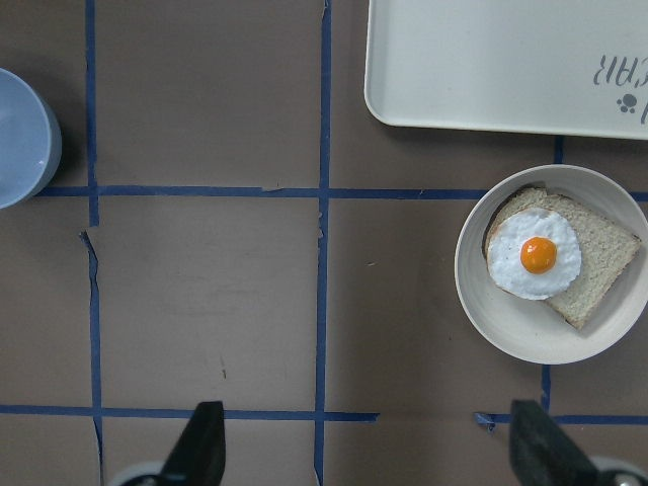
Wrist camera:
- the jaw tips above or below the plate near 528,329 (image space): below
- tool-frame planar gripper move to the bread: 0.26 metres to the right and 0.02 metres up
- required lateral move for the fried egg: right
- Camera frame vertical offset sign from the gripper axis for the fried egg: up
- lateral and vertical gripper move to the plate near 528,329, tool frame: 0.19 metres to the right and 0.07 metres down
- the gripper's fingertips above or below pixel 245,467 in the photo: above
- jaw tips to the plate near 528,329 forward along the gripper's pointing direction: 0.33 metres
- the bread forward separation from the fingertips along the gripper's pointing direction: 0.31 metres
